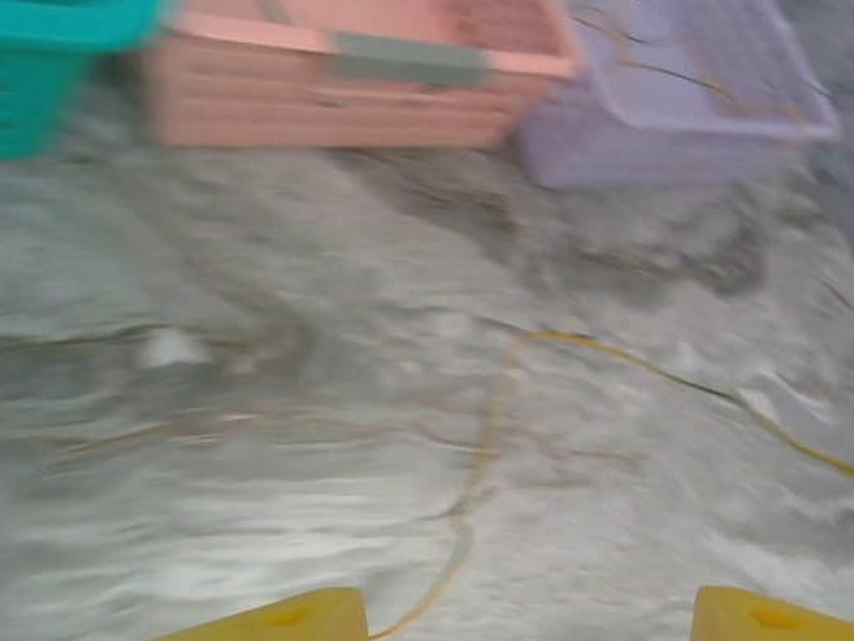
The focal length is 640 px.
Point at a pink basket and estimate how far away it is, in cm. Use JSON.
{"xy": [256, 67], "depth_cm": 24.9}
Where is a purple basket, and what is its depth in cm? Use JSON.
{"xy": [621, 124], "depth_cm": 34.3}
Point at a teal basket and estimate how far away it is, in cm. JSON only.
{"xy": [49, 35], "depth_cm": 17.2}
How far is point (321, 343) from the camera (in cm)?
29.4
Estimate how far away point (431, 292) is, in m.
0.336
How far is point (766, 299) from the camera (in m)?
0.498
